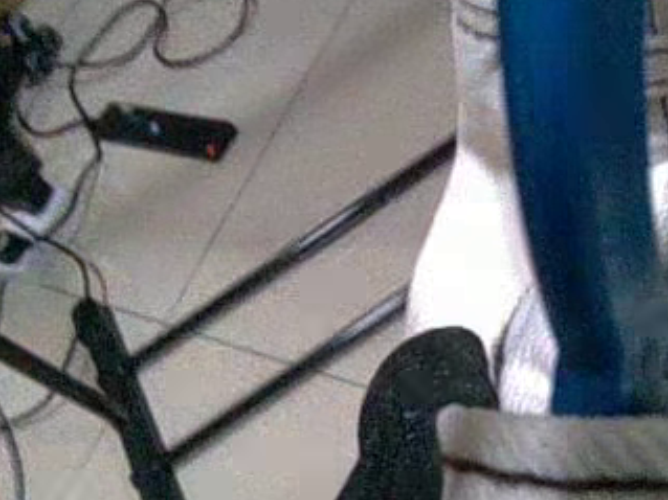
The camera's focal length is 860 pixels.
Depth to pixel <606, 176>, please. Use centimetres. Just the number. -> 6.3
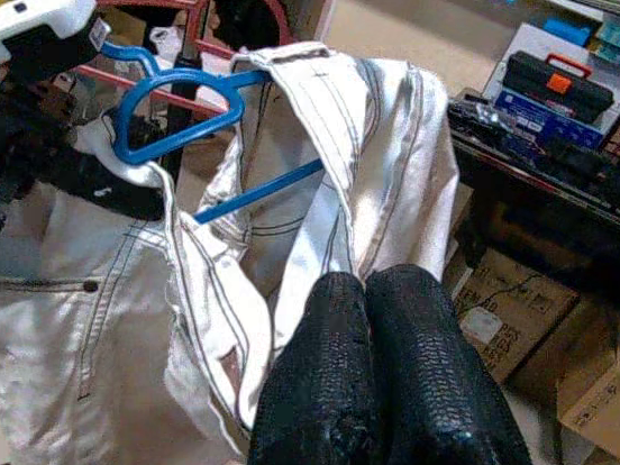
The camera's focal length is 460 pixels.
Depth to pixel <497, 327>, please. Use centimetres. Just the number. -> 121.2
